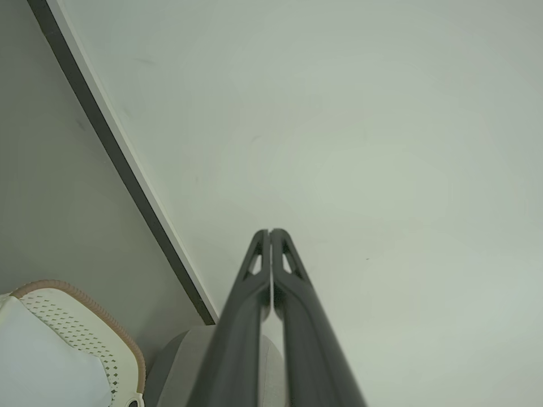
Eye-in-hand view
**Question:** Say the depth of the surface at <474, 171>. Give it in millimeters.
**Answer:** 641 millimeters

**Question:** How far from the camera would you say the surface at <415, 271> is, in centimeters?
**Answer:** 80.2 centimeters

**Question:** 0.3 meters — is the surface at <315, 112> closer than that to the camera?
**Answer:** No

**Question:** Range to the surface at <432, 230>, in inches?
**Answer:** 28.7 inches

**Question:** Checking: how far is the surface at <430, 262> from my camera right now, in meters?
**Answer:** 0.781 meters

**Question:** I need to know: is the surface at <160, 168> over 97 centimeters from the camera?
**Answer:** No

